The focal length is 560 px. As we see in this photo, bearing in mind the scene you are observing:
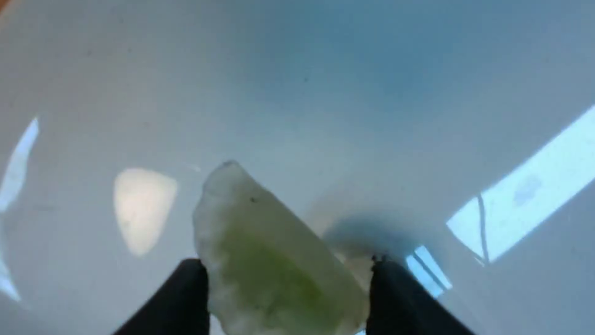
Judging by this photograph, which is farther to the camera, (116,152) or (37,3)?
(116,152)

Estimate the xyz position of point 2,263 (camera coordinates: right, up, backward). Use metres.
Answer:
(-0.082, -0.027, -0.153)

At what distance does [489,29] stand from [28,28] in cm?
12.3

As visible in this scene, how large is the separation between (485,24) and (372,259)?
0.258 feet

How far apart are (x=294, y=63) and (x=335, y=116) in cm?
2.0

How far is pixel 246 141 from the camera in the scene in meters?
0.16

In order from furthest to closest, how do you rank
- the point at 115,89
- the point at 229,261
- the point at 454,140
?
the point at 454,140, the point at 115,89, the point at 229,261

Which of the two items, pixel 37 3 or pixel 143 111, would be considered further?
pixel 143 111

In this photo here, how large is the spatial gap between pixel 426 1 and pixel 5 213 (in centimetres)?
13.0

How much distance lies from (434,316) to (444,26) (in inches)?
3.77

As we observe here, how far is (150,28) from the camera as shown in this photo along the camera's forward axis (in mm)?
146

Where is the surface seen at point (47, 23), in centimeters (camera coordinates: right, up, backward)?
(-6.0, 3.5, -13.3)

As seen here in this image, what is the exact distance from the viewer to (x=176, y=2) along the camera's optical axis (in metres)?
0.14

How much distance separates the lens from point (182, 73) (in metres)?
0.15

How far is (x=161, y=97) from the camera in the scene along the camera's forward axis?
15.3 cm

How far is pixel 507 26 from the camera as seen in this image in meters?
0.16

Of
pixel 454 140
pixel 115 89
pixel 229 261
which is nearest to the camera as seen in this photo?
pixel 229 261

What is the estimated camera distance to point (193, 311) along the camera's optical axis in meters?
0.10

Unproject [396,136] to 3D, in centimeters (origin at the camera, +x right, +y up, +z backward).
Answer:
(3.0, 1.0, -16.9)

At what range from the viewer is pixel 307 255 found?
12.5cm

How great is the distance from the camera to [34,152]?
14.6cm

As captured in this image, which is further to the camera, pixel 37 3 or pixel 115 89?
pixel 115 89

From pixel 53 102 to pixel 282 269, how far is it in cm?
7.5
